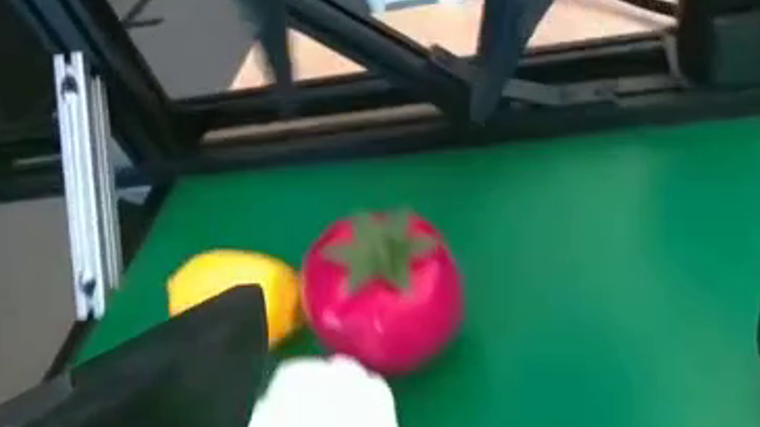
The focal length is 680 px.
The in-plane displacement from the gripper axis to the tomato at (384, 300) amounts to 1.5 in left and 2.9 in down.
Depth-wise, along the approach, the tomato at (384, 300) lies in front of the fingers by 5.5 in.
